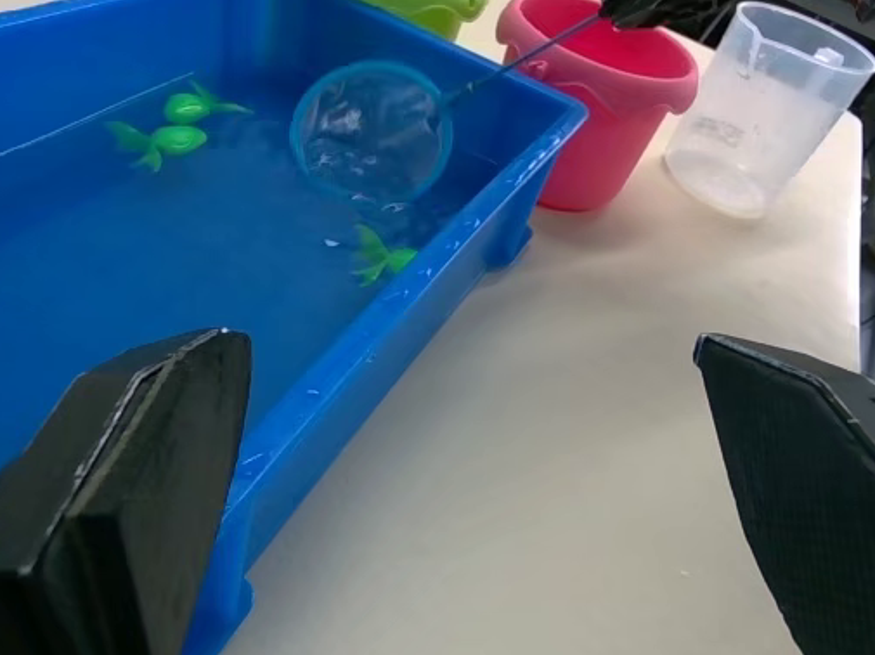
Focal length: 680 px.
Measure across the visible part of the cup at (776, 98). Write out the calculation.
Real size ≈ 13.2 cm
Edges: (721, 210), (815, 21)
Size in pixels = √((815 − 721)² + (210 − 21)²) = 211 px
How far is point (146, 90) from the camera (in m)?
0.300
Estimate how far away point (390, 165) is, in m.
0.320
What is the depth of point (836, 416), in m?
0.069
